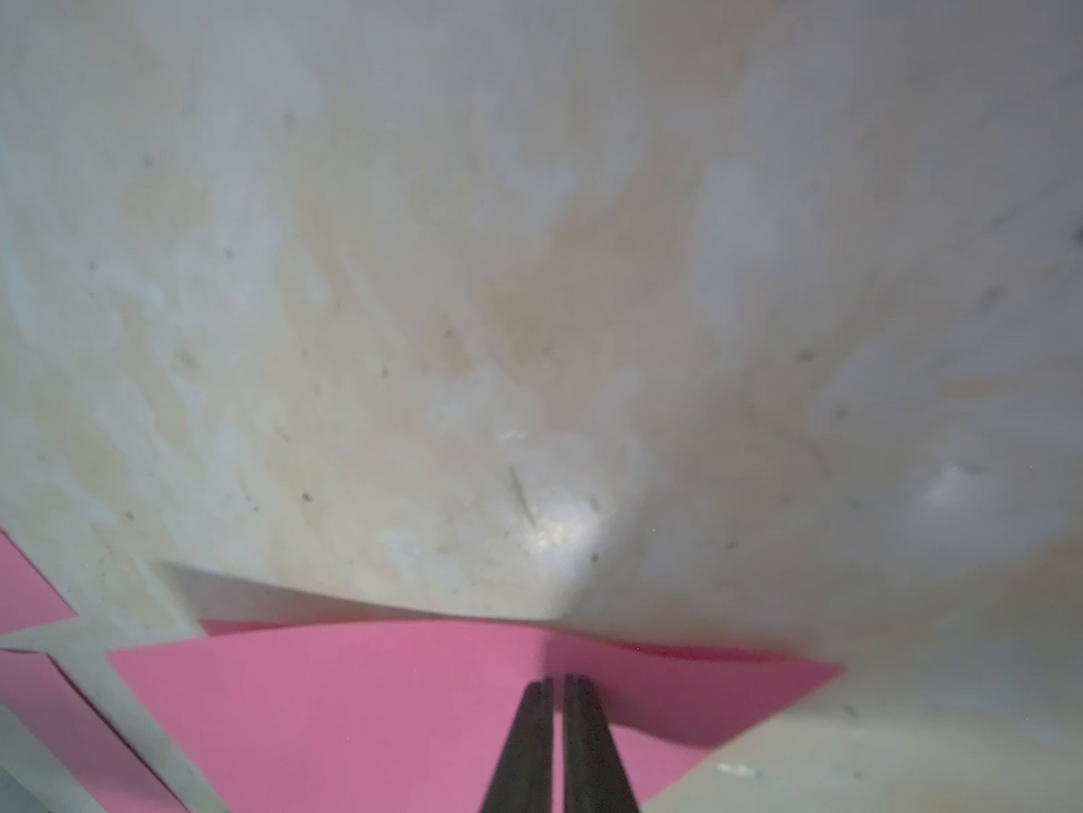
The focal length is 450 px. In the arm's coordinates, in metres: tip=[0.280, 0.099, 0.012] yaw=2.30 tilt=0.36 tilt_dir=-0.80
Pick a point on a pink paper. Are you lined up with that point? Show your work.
Pink paper: pixel (22, 679)
Spot straight below the gripper: (567, 679)
Gap right in the image ≈ -0.354 m
Gap up in the image ≈ -0.170 m
Image right, in the arm's axes = (cos(yaw), sin(yaw)) = (cos(2.30), sin(2.30)) = (-0.666, 0.746)
Image up, in the arm's axes = (-sin(yaw), cos(yaw)) = (-0.746, -0.666)
Move = gap right × image right + gap up × image up = -0.354 × (-0.666, 0.746) + (-0.170) × (-0.746, -0.666) = (0.363, -0.151) m
Target = tip + move = (0.280, 0.099) + (0.363, -0.151) = (0.643, -0.052) m
Distance to move = √(0.363² + (-0.151)²) = 0.393 m
Lined up (within 0.02 m)? 0.393 ≥ 0.02, so no
